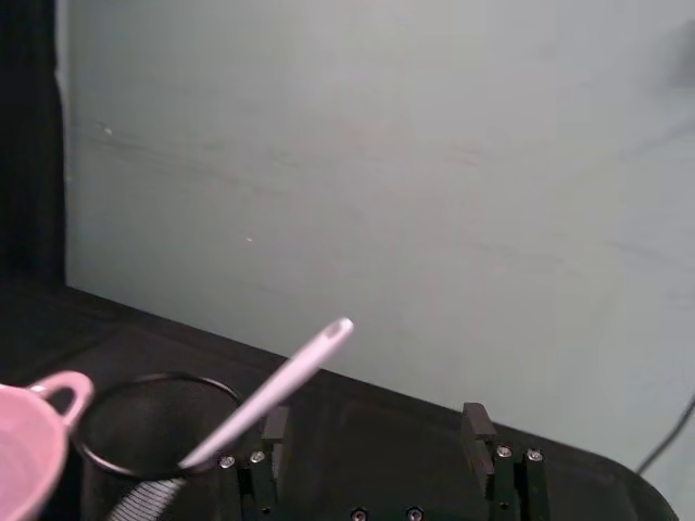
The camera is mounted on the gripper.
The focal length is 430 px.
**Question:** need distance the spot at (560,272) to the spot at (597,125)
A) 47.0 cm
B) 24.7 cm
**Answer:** B) 24.7 cm

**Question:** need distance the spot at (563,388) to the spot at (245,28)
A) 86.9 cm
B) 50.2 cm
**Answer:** A) 86.9 cm

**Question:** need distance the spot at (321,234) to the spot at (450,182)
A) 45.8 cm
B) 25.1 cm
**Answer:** B) 25.1 cm

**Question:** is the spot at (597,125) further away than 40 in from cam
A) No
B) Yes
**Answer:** A) No

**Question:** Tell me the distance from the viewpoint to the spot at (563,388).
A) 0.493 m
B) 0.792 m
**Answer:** B) 0.792 m

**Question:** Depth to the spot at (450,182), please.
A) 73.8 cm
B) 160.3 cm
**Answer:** A) 73.8 cm

